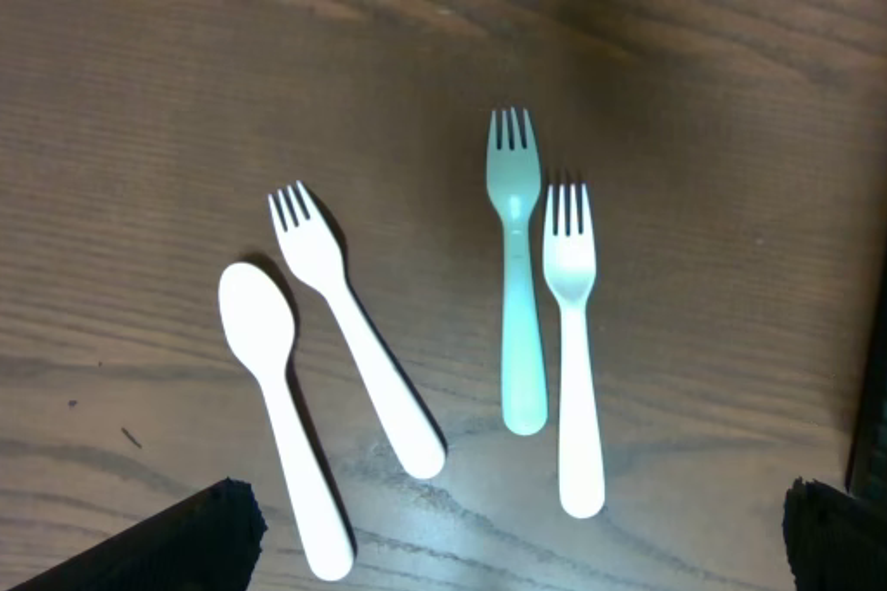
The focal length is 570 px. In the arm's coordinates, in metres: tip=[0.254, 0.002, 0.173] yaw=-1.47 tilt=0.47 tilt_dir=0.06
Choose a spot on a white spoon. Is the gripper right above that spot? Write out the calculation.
White spoon: pixel (258, 323)
Going straight down, the gripper lands at: (504, 386)
Error right in the picture ≈ -0.120 m
Error up in the picture ≈ 0.030 m
Picture right, in the arm's axes = (cos(yaw), sin(yaw)) = (cos(-1.47), sin(-1.47)) = (0.101, -0.995)
Picture up, in the arm's axes = (-sin(yaw), cos(yaw)) = (0.995, 0.101)
Move = error right * picture right + error up * picture up = -0.120 * (0.101, -0.995) + 0.030 * (0.995, 0.101) = (0.018, 0.122) m
Goal = tip + move = (0.254, 0.002) + (0.018, 0.122) = (0.272, 0.124) m
Length of the move = sqrt(0.018^2 + 0.122^2) = 0.123 m
Lined up (within 0.02 m)? 0.123 >= 0.02, so no
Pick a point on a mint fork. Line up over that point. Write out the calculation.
Mint fork: pixel (513, 149)
Going straight down, the gripper lands at: (504, 386)
Error right in the picture ≈ 0.004 m
Error up in the picture ≈ 0.115 m
Picture right, in the arm's axes = (cos(yaw), sin(yaw)) = (cos(-1.47), sin(-1.47)) = (0.101, -0.995)
Picture up, in the arm's axes = (-sin(yaw), cos(yaw)) = (0.995, 0.101)
Move = error right * picture right + error up * picture up = 0.004 * (0.101, -0.995) + 0.115 * (0.995, 0.101) = (0.115, 0.008) m
Goal = tip + move = (0.254, 0.002) + (0.115, 0.008) = (0.369, 0.010) m
Length of the move = sqrt(0.115^2 + 0.008^2) = 0.115 m
Lined up already (within 0.02 m)? 0.115 >= 0.02, so no
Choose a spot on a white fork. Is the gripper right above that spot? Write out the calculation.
White fork: pixel (570, 245)
Going straight down, the gripper lands at: (504, 386)
Error right in the picture ≈ 0.032 m
Error up in the picture ≈ 0.070 m
Picture right, in the arm's axes = (cos(yaw), sin(yaw)) = (cos(-1.47), sin(-1.47)) = (0.101, -0.995)
Picture up, in the arm's axes = (-sin(yaw), cos(yaw)) = (0.995, 0.101)
Move = error right * picture right + error up * picture up = 0.032 * (0.101, -0.995) + 0.070 * (0.995, 0.101) = (0.073, -0.025) m
Goal = tip + move = (0.254, 0.002) + (0.073, -0.025) = (0.327, -0.023) m
Length of the move = sqrt(0.073^2 + (-0.025)^2) = 0.077 m
Lined up (within 0.02 m)? 0.077 >= 0.02, so no
